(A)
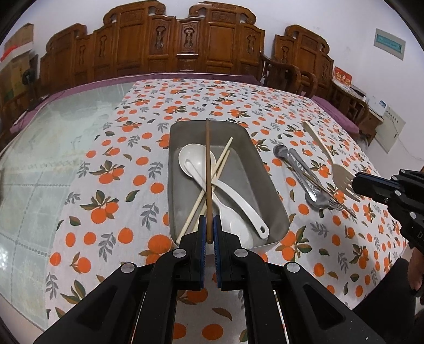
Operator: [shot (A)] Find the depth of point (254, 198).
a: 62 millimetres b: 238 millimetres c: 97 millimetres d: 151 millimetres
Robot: b
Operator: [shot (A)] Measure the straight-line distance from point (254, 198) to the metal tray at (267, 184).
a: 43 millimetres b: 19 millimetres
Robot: a
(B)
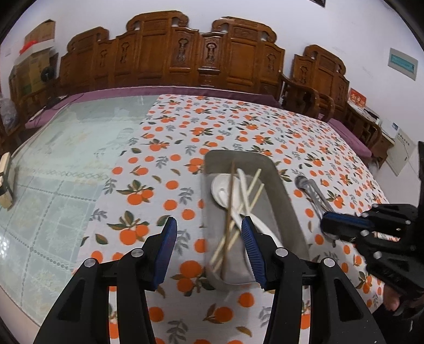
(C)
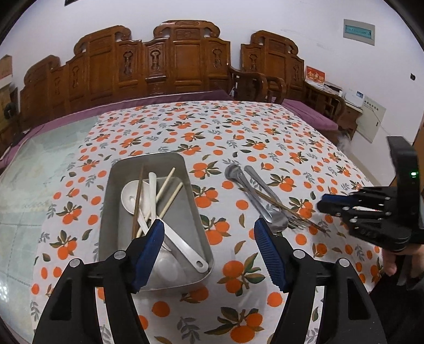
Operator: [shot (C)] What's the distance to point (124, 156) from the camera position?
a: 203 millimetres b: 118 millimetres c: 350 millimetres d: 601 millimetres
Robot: c
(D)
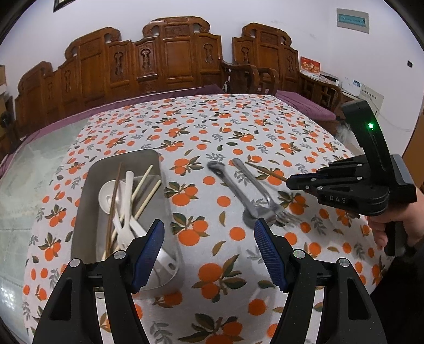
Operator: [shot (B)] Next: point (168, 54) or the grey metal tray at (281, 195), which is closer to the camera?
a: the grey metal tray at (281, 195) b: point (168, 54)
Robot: a
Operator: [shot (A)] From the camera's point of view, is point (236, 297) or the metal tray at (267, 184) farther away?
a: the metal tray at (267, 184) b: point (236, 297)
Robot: a
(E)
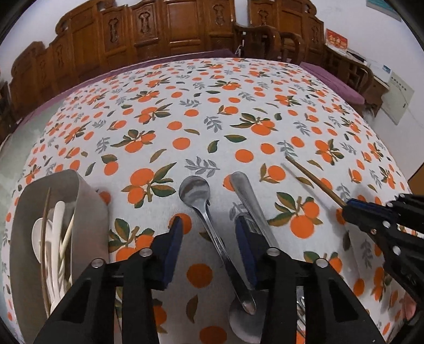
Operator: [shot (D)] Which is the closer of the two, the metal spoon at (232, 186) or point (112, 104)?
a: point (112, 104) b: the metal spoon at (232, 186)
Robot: b
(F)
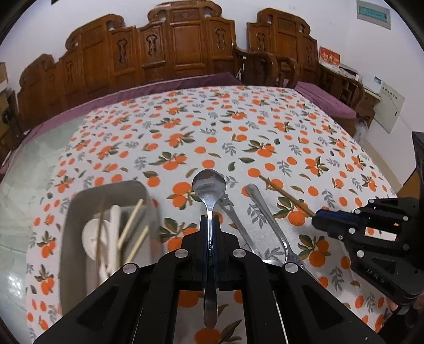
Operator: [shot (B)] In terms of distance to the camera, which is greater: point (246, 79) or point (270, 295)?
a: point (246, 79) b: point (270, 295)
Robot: a
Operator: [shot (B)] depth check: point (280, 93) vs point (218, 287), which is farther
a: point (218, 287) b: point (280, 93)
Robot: b
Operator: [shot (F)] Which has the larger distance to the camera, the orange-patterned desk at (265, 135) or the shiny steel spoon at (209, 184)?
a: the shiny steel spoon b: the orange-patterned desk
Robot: b
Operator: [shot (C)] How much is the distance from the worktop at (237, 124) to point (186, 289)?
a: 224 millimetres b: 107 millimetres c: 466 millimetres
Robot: c
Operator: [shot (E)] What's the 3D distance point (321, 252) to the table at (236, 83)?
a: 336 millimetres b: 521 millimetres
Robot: a
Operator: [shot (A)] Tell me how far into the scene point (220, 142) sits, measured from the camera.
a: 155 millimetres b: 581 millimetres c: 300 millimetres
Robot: c
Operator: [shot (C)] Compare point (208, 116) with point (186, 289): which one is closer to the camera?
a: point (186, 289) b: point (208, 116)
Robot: a
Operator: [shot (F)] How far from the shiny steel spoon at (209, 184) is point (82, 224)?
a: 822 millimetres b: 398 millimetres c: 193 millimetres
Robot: c
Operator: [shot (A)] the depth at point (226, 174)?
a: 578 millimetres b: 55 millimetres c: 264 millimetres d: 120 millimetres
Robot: c
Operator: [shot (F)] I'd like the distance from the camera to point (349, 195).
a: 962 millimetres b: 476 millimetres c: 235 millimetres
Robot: c
